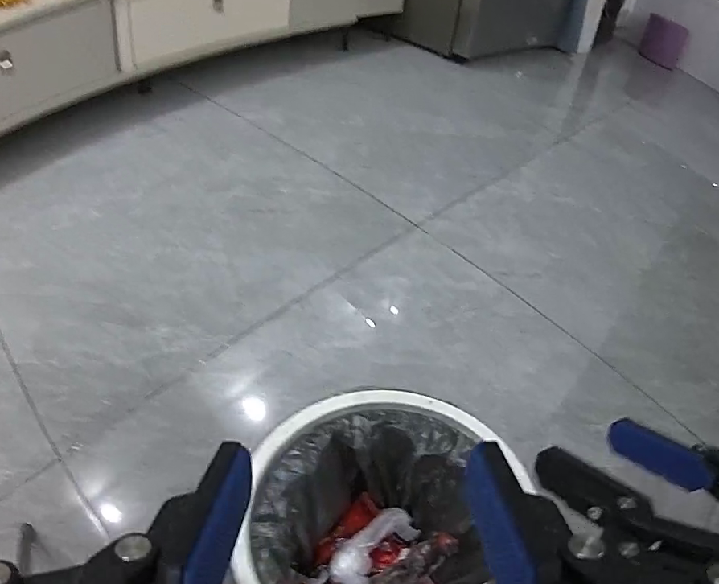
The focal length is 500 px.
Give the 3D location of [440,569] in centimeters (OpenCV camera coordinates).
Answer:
(7.2, 24.4, 38.4)

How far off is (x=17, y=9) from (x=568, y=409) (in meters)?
1.515

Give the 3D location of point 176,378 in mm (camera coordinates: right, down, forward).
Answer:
(-279, 129, 709)

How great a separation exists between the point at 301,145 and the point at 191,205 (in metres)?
0.350

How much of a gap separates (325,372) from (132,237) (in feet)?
1.614

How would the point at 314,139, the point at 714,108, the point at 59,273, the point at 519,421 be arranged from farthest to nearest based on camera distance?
the point at 714,108
the point at 314,139
the point at 59,273
the point at 519,421

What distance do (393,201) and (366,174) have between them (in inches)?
4.55

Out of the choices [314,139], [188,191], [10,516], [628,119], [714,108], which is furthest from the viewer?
[714,108]

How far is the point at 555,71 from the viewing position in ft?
6.593

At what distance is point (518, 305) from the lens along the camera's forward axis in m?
0.901

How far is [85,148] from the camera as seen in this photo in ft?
3.695

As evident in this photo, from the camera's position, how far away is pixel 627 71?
2.380 m

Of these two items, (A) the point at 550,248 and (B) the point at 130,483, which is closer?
(B) the point at 130,483

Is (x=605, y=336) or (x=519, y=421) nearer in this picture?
(x=519, y=421)

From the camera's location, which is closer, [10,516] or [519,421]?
[10,516]

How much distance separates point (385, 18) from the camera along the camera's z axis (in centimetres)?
189.2

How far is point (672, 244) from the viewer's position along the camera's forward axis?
115.1 centimetres

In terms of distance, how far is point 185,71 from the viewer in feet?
4.885

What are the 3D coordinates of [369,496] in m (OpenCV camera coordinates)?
(0.010, 0.202, 0.460)

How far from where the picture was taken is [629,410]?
762 mm

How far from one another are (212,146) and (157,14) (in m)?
0.448

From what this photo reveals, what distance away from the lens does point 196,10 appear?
3.962 feet
